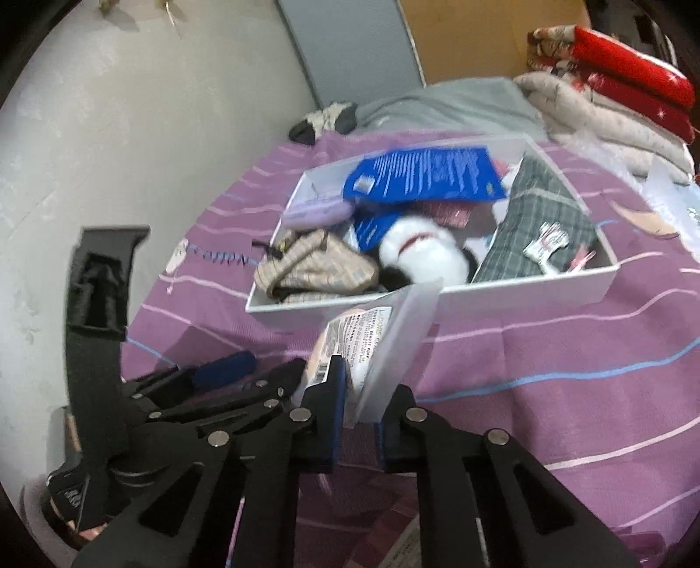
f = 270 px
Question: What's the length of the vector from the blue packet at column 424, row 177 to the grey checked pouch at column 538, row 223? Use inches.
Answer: 3.7 in

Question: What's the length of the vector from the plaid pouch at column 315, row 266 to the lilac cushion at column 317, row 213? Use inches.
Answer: 1.8 in

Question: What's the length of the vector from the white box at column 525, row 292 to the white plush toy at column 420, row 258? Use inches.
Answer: 2.7 in

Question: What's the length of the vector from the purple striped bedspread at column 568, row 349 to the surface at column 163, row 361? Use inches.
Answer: 11.2 in

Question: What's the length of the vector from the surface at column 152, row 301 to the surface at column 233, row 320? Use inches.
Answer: 5.1 in

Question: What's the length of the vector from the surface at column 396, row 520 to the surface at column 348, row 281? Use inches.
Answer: 5.2 in

